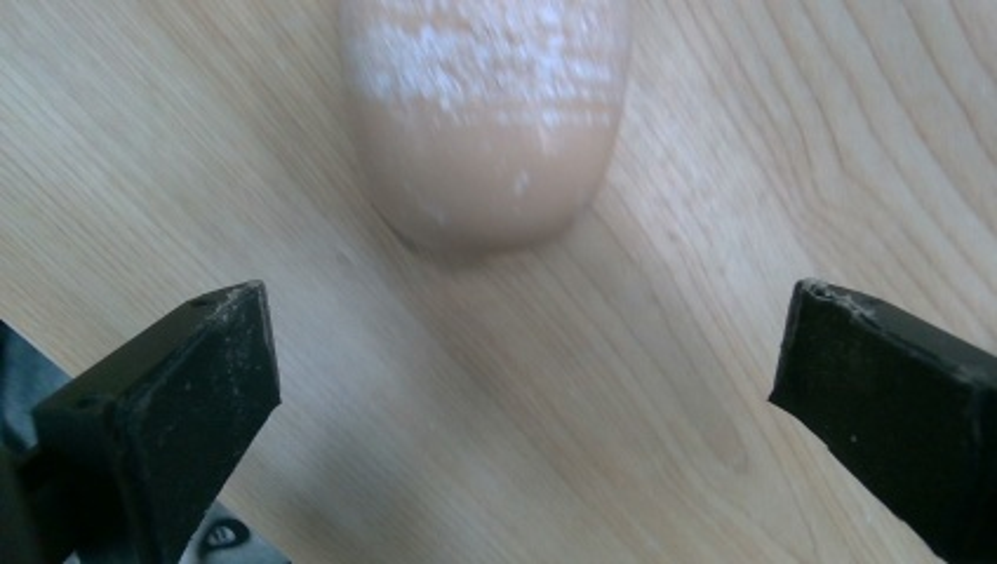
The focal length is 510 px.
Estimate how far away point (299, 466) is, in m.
0.146
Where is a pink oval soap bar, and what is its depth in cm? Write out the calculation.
Position in the image: (485, 76)
Edges: (356, 124), (617, 124)
Apparent size = 617 - 356 = 261 px
True size ≈ 5.2 cm
Depth = focal length · true size / apparent size = 510 · 5.2 / 261 = 10.2 cm
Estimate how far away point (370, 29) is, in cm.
9.3
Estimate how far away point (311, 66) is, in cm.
11.8
